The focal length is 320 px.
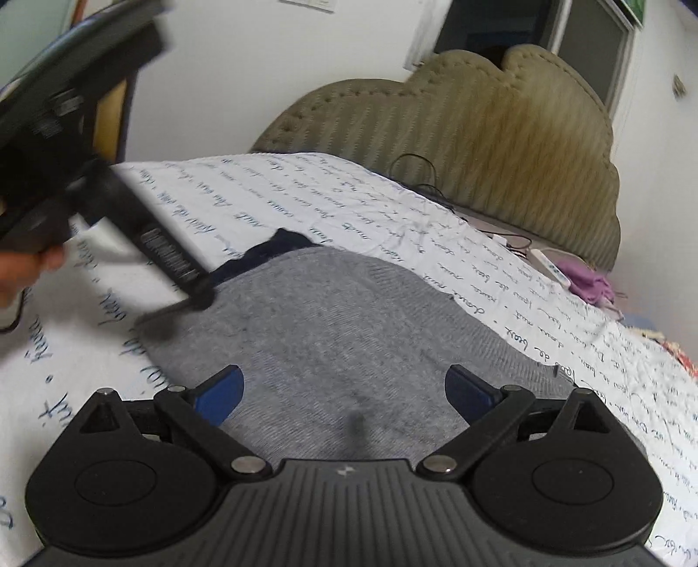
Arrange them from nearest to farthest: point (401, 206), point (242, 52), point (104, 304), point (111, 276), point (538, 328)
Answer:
point (104, 304) < point (111, 276) < point (538, 328) < point (401, 206) < point (242, 52)

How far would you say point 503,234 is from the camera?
3.652ft

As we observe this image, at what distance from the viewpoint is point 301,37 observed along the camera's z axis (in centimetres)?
73.7

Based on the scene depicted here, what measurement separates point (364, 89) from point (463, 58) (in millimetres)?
366

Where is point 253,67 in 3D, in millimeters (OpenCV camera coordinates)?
(-263, -653, 758)

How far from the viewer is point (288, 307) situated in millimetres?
242

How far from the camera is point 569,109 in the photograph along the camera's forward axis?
949 millimetres

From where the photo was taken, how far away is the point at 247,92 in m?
0.80

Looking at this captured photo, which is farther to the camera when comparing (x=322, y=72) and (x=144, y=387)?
(x=322, y=72)

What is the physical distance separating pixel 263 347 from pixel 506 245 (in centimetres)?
85.2

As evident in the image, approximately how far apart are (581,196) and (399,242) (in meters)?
1.35

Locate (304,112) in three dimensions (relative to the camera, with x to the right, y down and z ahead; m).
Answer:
(-0.116, -0.523, 0.841)

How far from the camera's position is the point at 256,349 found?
209 mm

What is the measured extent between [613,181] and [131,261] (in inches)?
76.65

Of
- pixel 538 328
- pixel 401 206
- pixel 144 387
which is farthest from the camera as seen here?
pixel 401 206

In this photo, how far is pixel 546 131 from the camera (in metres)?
0.99

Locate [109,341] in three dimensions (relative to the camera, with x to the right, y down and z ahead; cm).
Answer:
(-15.2, 3.1, 17.1)

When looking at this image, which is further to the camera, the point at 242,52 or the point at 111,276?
the point at 242,52

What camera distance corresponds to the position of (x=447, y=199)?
1098 millimetres

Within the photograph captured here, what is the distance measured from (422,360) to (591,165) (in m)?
1.54

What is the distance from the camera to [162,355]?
0.17 meters

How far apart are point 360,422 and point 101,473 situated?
0.538 ft
